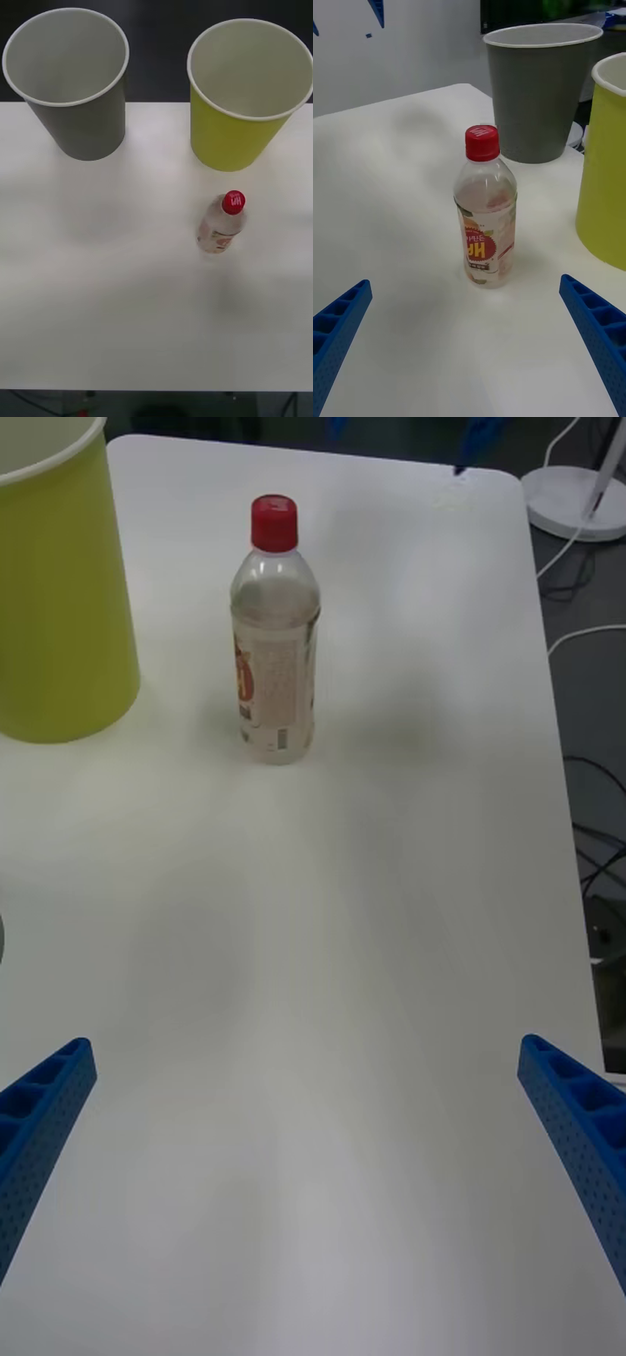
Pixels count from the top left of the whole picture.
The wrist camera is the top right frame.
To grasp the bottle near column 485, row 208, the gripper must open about 6cm.
